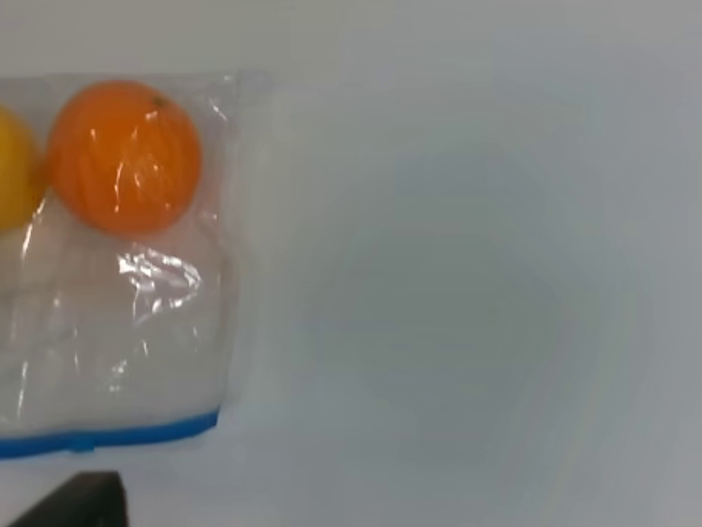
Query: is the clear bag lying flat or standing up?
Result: lying flat
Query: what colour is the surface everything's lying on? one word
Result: white
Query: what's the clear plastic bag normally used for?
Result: storing food or small items
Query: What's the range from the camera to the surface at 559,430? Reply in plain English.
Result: 40.9cm.
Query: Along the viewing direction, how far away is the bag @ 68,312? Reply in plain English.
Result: Its depth is about 47.4cm.
